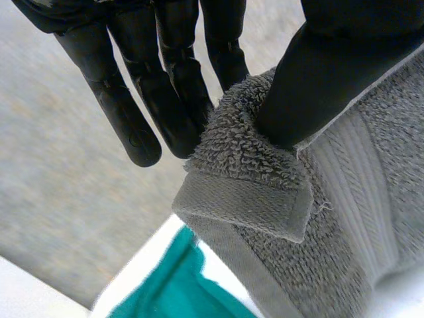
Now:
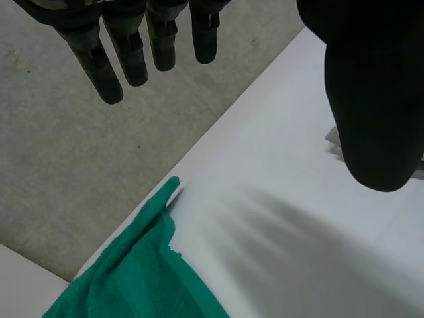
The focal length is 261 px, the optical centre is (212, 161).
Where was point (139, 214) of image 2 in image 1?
[172, 246]
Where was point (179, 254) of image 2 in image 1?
[216, 282]
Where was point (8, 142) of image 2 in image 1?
[40, 176]
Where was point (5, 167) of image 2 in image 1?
[36, 199]
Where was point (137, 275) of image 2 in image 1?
[183, 303]
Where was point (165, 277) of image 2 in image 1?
[209, 303]
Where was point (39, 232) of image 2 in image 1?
[63, 260]
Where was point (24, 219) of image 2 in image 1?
[50, 248]
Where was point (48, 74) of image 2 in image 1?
[80, 113]
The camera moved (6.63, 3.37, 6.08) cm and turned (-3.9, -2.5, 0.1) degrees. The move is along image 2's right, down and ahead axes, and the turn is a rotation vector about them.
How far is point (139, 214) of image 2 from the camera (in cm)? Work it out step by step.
In image 1: (172, 246)
Lens distortion: small
Corrected for the turn = (172, 246) rotated by (3.9, 2.5, -0.1) degrees = (184, 226)
Parallax in x = 184 − 139 = 45 px
Pixels from centre = 184 − 212 = -28 px
Depth = (focal length × move right − pixels from centre × move ahead) ÷ parallax = (261 × 6.63 − (-28) × 6.08) ÷ 45 = (1730.43 − (-170.24)) ÷ 45 = 1900.67 ÷ 45 = 42.2 cm
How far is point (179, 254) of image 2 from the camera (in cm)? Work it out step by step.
In image 1: (216, 282)
Lens distortion: small
Corrected for the turn = (216, 282) rotated by (3.9, 2.5, -0.1) degrees = (227, 261)
Parallax in x = 227 − 179 = 48 px
Pixels from centre = 227 − 212 = 15 px
Depth = (focal length × move right − pixels from centre × move ahead) ÷ parallax = (261 × 6.63 − 15 × 6.08) ÷ 48 = (1730.43 − 91.2) ÷ 48 = 1639.23 ÷ 48 = 34.2 cm
